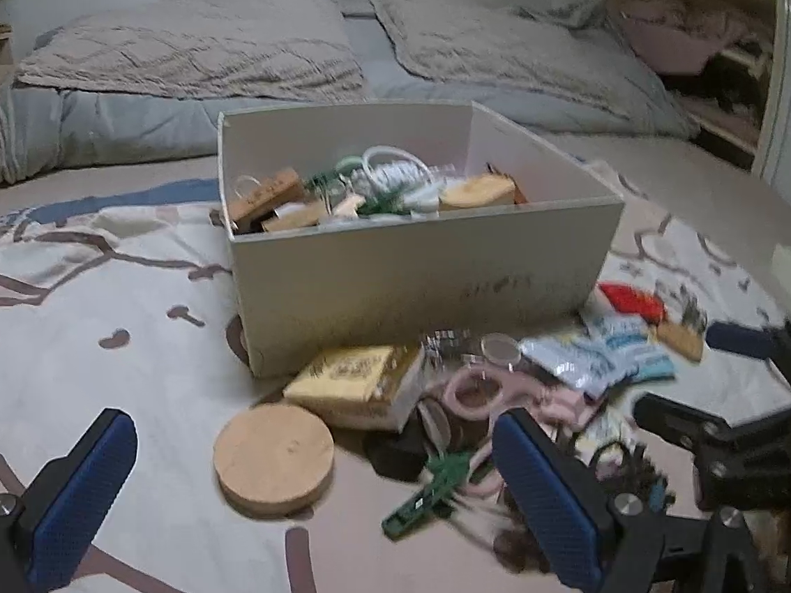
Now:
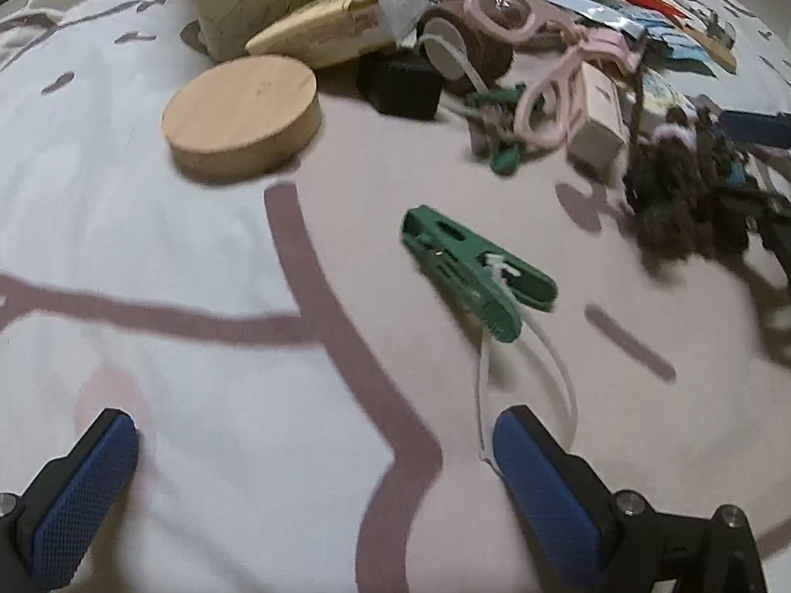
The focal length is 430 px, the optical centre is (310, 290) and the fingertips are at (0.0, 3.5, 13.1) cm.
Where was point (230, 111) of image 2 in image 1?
[268, 464]
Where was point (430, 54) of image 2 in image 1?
[424, 425]
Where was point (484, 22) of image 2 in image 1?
[462, 411]
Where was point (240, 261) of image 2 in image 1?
[264, 581]
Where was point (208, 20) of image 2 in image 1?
[255, 346]
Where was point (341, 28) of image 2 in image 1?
[359, 410]
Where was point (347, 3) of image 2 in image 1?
[368, 394]
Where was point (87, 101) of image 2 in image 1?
[143, 378]
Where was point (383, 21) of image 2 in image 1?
[391, 415]
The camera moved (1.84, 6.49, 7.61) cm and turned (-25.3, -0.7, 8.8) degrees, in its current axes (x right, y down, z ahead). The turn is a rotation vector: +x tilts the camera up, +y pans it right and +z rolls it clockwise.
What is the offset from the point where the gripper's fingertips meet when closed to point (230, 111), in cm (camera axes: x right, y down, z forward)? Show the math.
Match in image 1: (268, 464)
Lens distortion: too large to triangulate
Estimated depth ~ 15.7 cm
Right of the camera ~ -3.2 cm
Down from the camera ~ -7.1 cm
Offset = (right, down, depth) - fingertips = (-3.2, -7.1, 15.7) - (0.0, 3.5, 13.1) = (-3.2, -10.6, 2.6) cm
Is that point where the fingertips would close? no
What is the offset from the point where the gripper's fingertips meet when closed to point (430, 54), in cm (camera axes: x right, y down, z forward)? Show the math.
Match in image 1: (424, 425)
Lens distortion: too large to triangulate
Estimated depth ~ 16.5 cm
Right of the camera ~ 5.3 cm
Down from the camera ~ -10.5 cm
Offset = (right, down, depth) - fingertips = (5.3, -10.5, 16.5) - (0.0, 3.5, 13.1) = (5.3, -14.0, 3.4) cm
Is that point where the fingertips would close? no
